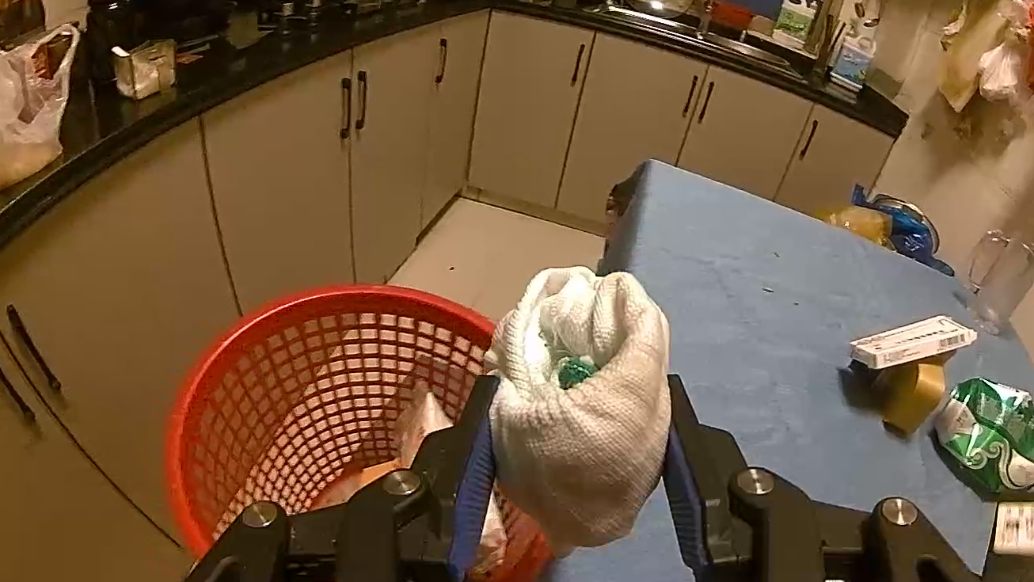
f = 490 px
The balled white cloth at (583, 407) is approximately 4.0 centimeters in width.
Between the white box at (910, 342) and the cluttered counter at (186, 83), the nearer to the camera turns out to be the white box.
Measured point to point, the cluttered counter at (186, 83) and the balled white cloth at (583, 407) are 70.2 centimeters apart.
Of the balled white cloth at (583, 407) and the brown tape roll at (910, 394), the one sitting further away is the brown tape roll.
